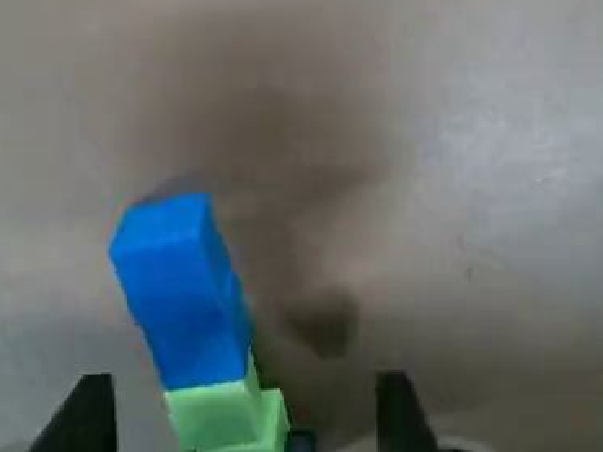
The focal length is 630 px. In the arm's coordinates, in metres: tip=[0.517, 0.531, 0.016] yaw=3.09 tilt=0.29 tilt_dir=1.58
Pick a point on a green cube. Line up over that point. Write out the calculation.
Green cube: at (233, 441)
Spot straight below the gripper: (251, 390)
Error right in the picture ≈ -0.003 m
Error up in the picture ≈ 0.004 m
Picture right, in the arm's axes = (cos(yaw), sin(yaw)) = (cos(3.09), sin(3.09)) = (-0.999, 0.052)
Picture up, in the arm's axes = (-sin(yaw), cos(yaw)) = (-0.052, -0.999)
Move = error right × picture right + error up × picture up = -0.003 × (-0.999, 0.052) + 0.004 × (-0.052, -0.999) = (0.003, -0.004) m
New position = tip + move = (0.517, 0.531) + (0.003, -0.004) = (0.520, 0.527) m
Distance to move = √(0.003² + (-0.004)²) = 0.005 m
Lined up before moving (within 0.02 m)? 0.005 < 0.02, so yes
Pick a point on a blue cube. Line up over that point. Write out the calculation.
Blue cube: at (183, 291)
Spot straight below the gripper: (251, 390)
Error right in the picture ≈ -0.011 m
Error up in the picture ≈ 0.042 m
Picture right, in the arm's axes = (cos(yaw), sin(yaw)) = (cos(3.09), sin(3.09)) = (-0.999, 0.052)
Picture up, in the arm's axes = (-sin(yaw), cos(yaw)) = (-0.052, -0.999)
Move = error right × picture right + error up × picture up = -0.011 × (-0.999, 0.052) + 0.042 × (-0.052, -0.999) = (0.009, -0.043) m
New position = tip + move = (0.517, 0.531) + (0.009, -0.043) = (0.526, 0.488) m
Distance to move = √(0.009² + (-0.043)²) = 0.044 m
Lined up before moving (within 0.02 m)? 0.044 ≥ 0.02, so no
